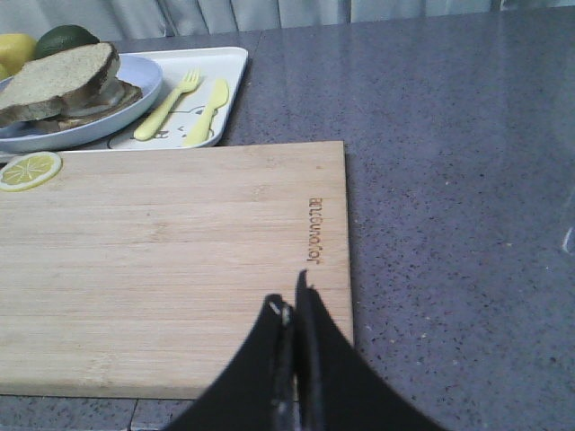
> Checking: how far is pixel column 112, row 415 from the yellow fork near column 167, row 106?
0.356 metres
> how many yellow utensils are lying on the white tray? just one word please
two
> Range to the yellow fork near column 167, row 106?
0.516 metres
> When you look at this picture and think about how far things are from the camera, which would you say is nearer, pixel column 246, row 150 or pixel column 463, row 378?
pixel column 463, row 378
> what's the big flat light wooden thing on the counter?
a cutting board
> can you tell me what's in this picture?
a wooden board sits on a dark speckled counter, with a plate of bread, a lemon slice and a white tray of yellow utensils near the top left.
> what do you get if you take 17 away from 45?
28
